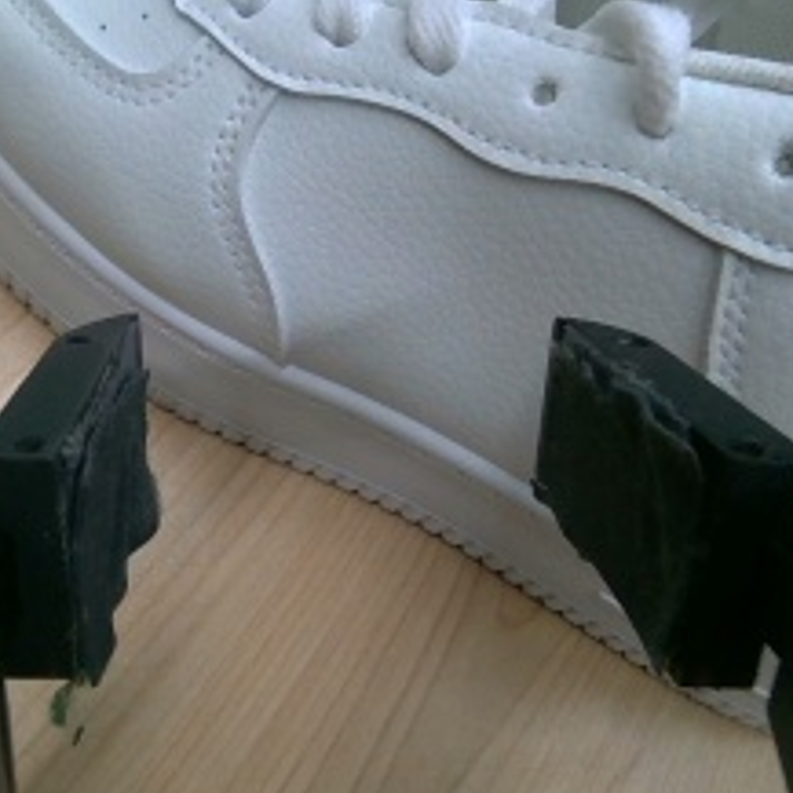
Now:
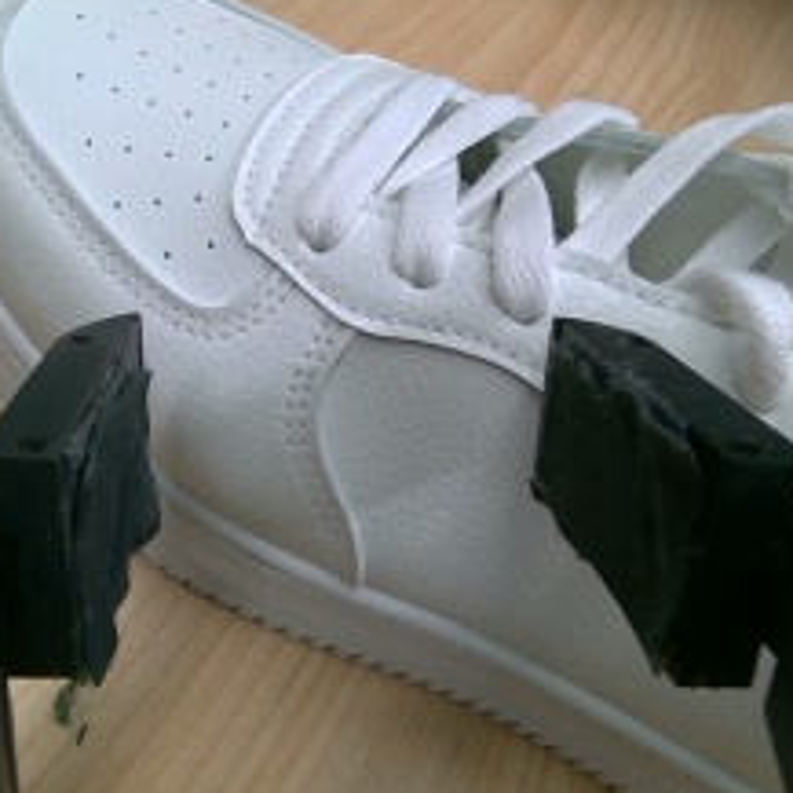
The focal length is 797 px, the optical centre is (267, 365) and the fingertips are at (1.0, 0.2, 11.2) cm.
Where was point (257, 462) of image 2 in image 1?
[183, 225]
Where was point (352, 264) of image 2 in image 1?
[276, 25]
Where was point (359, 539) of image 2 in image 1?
[282, 305]
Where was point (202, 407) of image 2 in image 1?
[132, 172]
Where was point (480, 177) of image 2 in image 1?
out of view
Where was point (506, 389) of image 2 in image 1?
[419, 141]
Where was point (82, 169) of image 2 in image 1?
out of view
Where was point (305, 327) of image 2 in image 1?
[230, 89]
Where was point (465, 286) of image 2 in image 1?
[383, 41]
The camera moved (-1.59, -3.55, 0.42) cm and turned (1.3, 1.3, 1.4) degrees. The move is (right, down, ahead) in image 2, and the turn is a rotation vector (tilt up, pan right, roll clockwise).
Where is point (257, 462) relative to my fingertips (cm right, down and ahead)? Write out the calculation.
Match in image 1: (183, 225)
Lens distortion: small
Corrected for the turn = (183, 225) rotated by (-1.3, -1.3, -1.4) degrees = (162, 246)
Disparity in y = 246 - 462 = -216 px
Pixels from centre = 246 - 365 = -119 px
Depth = (focal length * move down - pixels from centre * move ahead) / disparity = (797 * (-3.55) - (-119) * 0.42) / (-216) = (-2829.35 - (-49.98)) / (-216) = -2779.37 / (-216) = 12.9 cm
Right of the camera = (x - centre x) * depth / focal length = (257 - 267) * 12.9 / 797 = -0.2 cm
Down from the camera = (y - centre y) * depth / focal length = (462 - 365) * 12.9 / 797 = 1.6 cm
Offset = (right, down, depth) - fingertips = (-0.2, 1.6, 12.9) - (1.0, 0.2, 11.2) = (-1.2, 1.4, 1.7) cm
Between the fingers? no
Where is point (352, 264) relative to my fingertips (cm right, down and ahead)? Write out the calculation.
Match in image 1: (276, 25)
Lens distortion: small
Corrected for the turn = (276, 25) rotated by (-1.3, -1.3, -1.4) degrees = (250, 46)
Disparity in y = 46 - 264 = -218 px
Pixels from centre = 46 - 365 = -319 px
Depth = (focal length * move down - pixels from centre * move ahead) / disparity = (797 * (-3.55) - (-319) * 0.42) / (-218) = (-2829.35 - (-133.98)) / (-218) = -2695.37 / (-218) = 12.4 cm
Right of the camera = (x - centre x) * depth / focal length = (352 - 267) * 12.4 / 797 = 1.3 cm
Down from the camera = (y - centre y) * depth / focal length = (264 - 365) * 12.4 / 797 = -1.6 cm
Offset = (right, down, depth) - fingertips = (1.3, -1.6, 12.4) - (1.0, 0.2, 11.2) = (0.3, -1.8, 1.2) cm
Between the fingers? no
